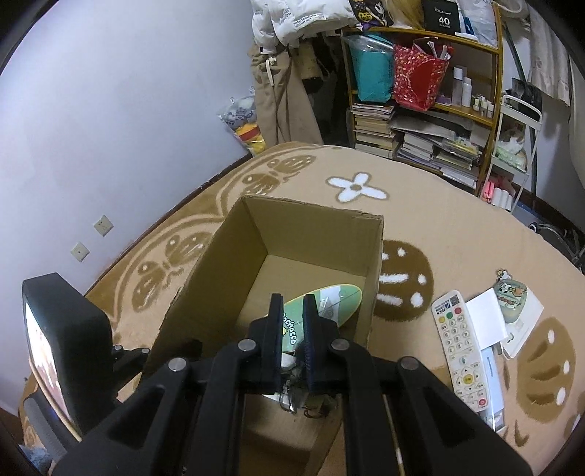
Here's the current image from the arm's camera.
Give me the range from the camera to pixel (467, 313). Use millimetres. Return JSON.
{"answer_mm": 173}

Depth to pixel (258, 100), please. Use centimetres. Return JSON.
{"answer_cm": 95.6}

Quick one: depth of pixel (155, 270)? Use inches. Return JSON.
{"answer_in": 13.9}

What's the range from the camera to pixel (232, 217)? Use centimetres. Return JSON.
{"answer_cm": 21.2}

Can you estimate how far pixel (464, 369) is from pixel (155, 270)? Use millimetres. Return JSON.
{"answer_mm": 476}

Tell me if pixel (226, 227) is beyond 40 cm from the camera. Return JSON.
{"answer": false}

